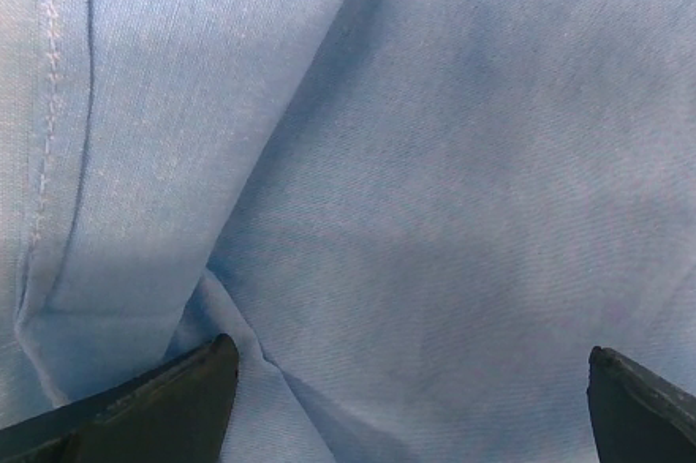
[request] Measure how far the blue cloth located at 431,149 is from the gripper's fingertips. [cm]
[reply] About 4.9 centimeters
